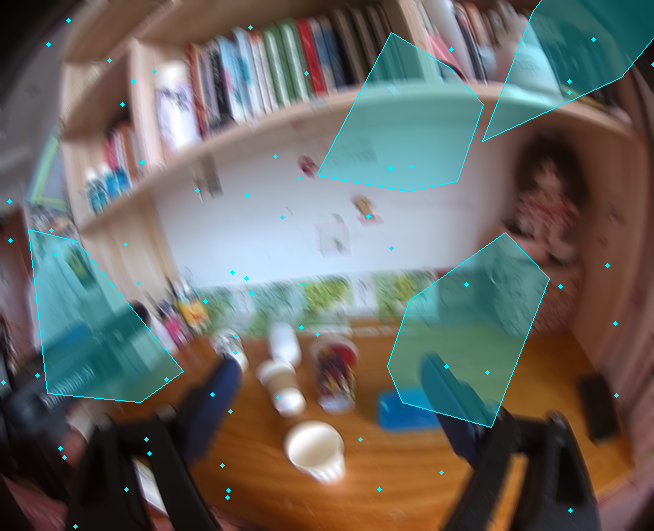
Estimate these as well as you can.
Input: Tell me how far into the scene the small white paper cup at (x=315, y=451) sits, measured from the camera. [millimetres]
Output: 328mm
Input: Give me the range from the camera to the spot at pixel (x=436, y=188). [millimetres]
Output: 480mm
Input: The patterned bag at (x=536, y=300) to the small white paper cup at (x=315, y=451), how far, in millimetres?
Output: 509mm
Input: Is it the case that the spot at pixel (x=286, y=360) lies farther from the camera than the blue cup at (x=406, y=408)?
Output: yep
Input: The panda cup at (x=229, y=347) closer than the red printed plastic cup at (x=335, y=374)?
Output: nope
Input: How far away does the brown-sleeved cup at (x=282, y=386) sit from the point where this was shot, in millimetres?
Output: 416mm
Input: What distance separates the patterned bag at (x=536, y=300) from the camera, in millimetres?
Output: 397mm
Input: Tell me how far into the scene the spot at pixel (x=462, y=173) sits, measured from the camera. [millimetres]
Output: 449mm
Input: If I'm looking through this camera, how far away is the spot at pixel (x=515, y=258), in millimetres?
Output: 405mm
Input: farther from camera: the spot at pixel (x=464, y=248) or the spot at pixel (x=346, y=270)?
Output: the spot at pixel (x=346, y=270)
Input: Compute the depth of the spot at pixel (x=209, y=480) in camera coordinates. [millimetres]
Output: 300mm
